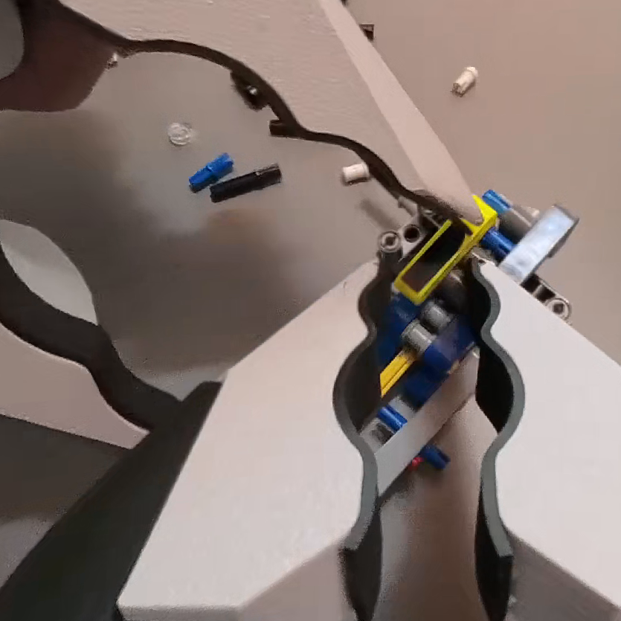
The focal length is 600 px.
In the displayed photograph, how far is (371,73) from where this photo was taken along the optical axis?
0.113m

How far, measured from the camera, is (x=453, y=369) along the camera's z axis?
0.484 feet

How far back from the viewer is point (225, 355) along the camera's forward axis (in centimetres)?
19.1

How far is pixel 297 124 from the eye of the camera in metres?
0.114

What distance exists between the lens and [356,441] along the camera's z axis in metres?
0.084
